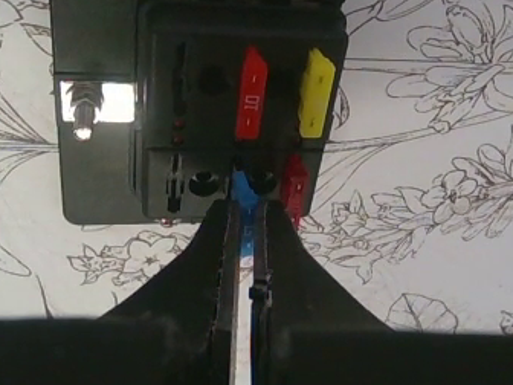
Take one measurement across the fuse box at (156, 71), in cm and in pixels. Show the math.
Real size ≈ 7.1 cm
Edge pixels: (52, 71), (341, 71)
Apparent size = 341 - 52 = 289 px
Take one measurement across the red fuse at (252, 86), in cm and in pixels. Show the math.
Real size ≈ 2.1 cm
Edge pixels: (248, 139), (256, 49)
Apparent size = √((256 - 248)² + (139 - 49)²) = 90 px
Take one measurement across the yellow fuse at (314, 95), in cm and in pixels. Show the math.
Real size ≈ 2.1 cm
Edge pixels: (306, 138), (323, 53)
Apparent size = √((323 - 306)² + (138 - 53)²) = 87 px
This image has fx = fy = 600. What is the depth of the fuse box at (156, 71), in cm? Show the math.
Depth = focal length · real size / apparent size = 600 · 7.1 / 289 = 14.7 cm
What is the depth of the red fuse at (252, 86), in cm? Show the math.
Depth = focal length · real size / apparent size = 600 · 2.1 / 90 = 14.0 cm
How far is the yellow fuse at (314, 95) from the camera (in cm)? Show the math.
Depth = focal length · real size / apparent size = 600 · 2.1 / 87 = 14.5 cm
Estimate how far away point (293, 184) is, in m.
0.15
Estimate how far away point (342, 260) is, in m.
0.21
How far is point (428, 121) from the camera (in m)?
0.18
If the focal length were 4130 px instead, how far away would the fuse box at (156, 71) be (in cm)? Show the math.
Depth = focal length · real size / apparent size = 4130 · 7.1 / 289 = 101.5 cm
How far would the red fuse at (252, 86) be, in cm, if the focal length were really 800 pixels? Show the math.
Depth = focal length · real size / apparent size = 800 · 2.1 / 90 = 18.7 cm
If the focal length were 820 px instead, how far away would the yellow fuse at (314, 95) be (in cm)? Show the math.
Depth = focal length · real size / apparent size = 820 · 2.1 / 87 = 19.8 cm
